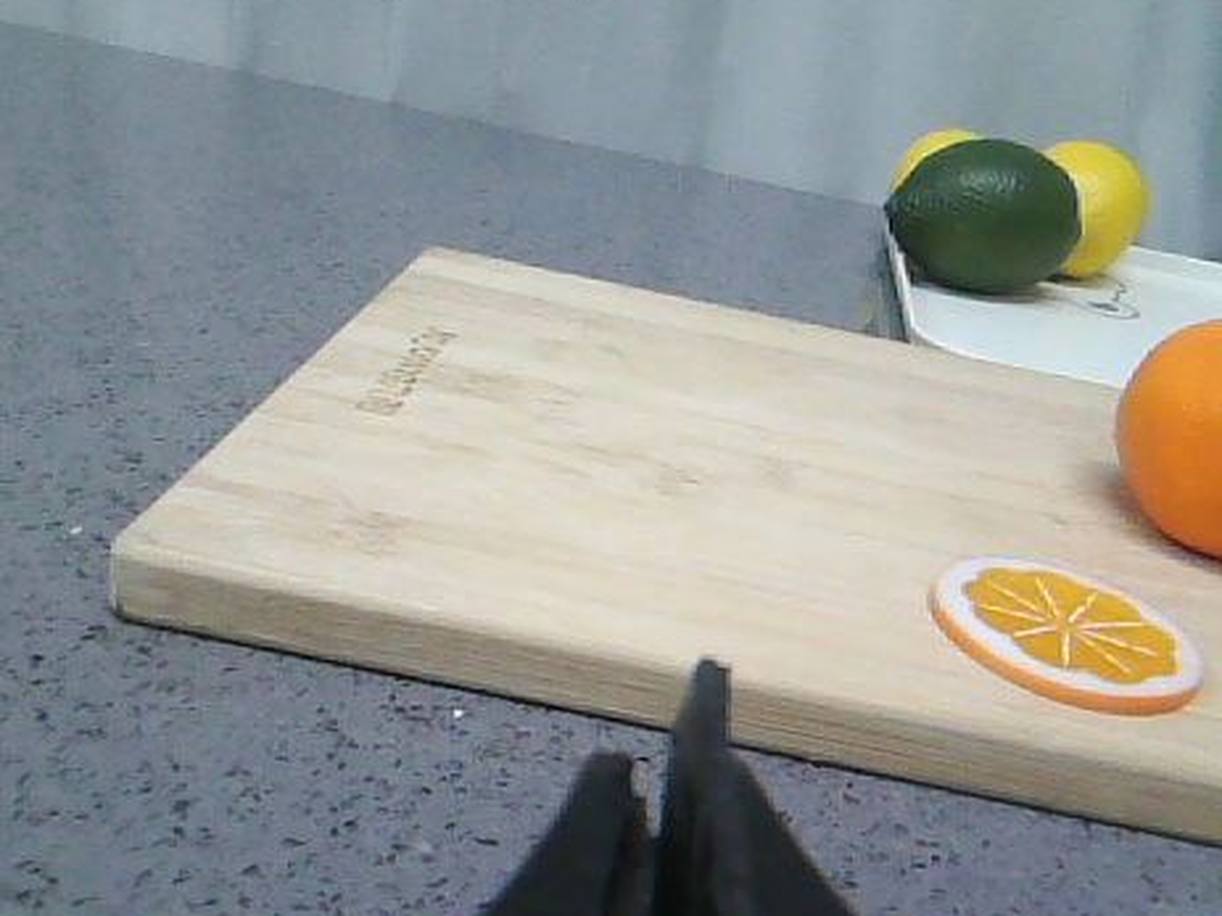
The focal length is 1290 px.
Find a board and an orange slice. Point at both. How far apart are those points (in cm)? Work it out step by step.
Board: pixel (537, 484), depth ≈ 30.8 cm
Orange slice: pixel (1054, 629), depth ≈ 28.1 cm
Offset in the image plane ≈ 12.0 cm
Depth offset = 30.8 - 28.1 = 2.7 cm
Total distance = sqrt(offset in the image plane^2 + depth offset^2) = sqrt(12.0^2 + 2.7^2) = 12.3 cm
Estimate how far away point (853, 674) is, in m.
0.258
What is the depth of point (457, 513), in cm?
28.7
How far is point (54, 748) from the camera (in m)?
0.221
